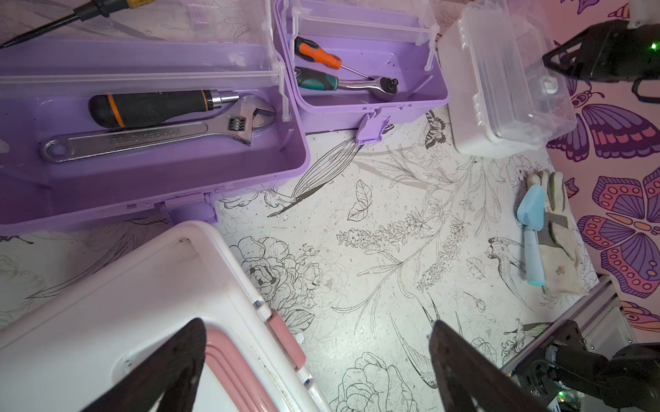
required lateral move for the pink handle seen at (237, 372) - Left.
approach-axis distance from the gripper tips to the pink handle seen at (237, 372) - 2.8 centimetres.
